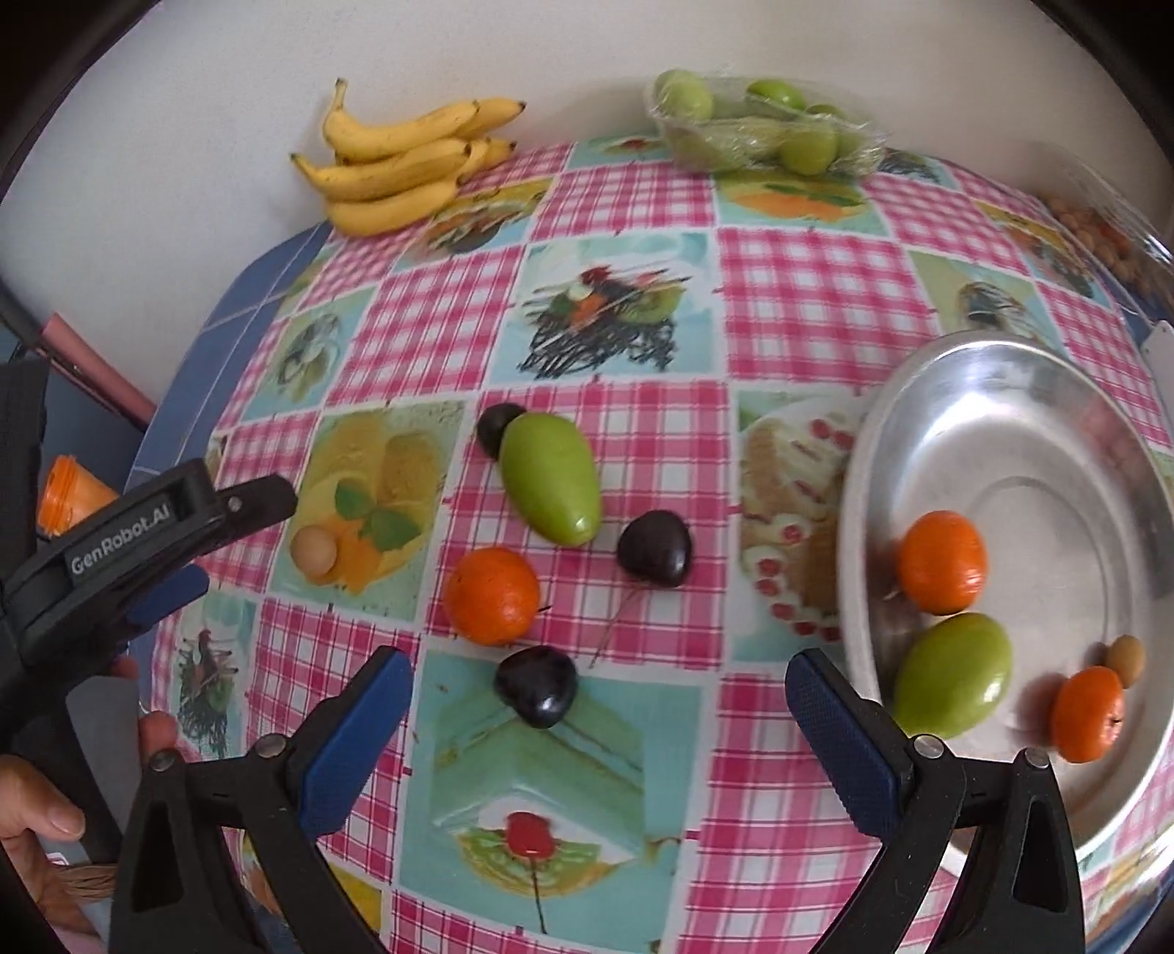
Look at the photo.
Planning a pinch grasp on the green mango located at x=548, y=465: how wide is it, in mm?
34
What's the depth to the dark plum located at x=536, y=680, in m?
0.142
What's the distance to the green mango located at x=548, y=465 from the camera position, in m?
0.157
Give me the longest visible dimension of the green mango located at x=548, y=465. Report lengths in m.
0.052
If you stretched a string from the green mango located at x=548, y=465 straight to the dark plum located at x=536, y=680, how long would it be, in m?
0.074
